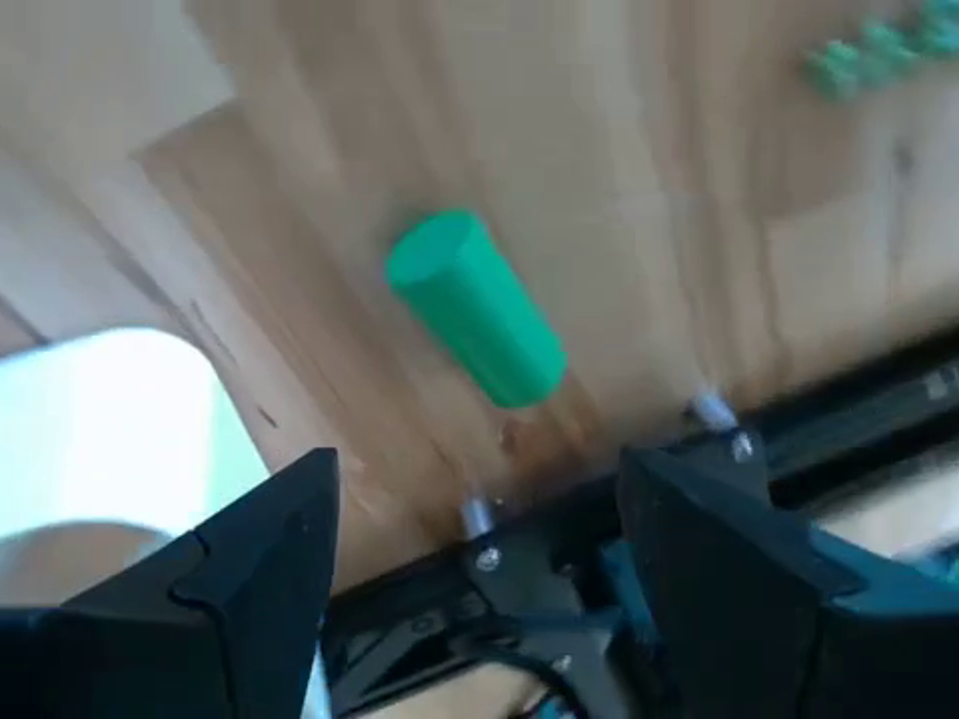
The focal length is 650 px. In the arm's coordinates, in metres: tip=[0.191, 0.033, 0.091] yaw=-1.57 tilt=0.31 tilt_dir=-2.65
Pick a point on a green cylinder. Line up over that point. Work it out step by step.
Green cylinder: pixel (474, 312)
Spot straight below the gripper: (411, 225)
Offset right in the picture ~ 0.016 m
Offset up in the picture ~ -0.020 m
Picture right, in the arm's axes = (cos(yaw), sin(yaw)) = (cos(-1.57), sin(-1.57)) = (0.001, -1.000)
Picture up, in the arm's axes = (-sin(yaw), cos(yaw)) = (1.000, 0.001)
Move = offset right * picture right + offset up * picture up = 0.016 * (0.001, -1.000) + (-0.020) * (1.000, 0.001) = (-0.020, -0.016) m
New position = tip + move = (0.191, 0.033) + (-0.020, -0.016) = (0.171, 0.017) m
Length of the move = sqrt((-0.020)**2 + (-0.016)**2) = 0.026 m
Lined up before the move (within 0.02 m)? 0.026 >= 0.02, so no
